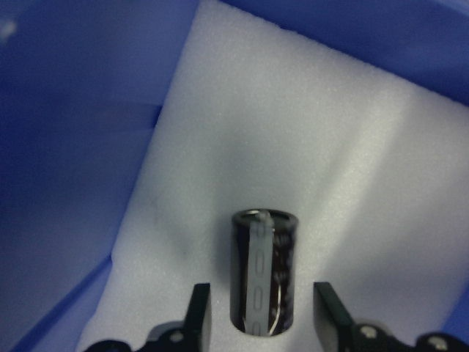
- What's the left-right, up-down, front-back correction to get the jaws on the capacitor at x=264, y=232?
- 0.1 centimeters to the right, 3.3 centimeters up and 0.1 centimeters forward
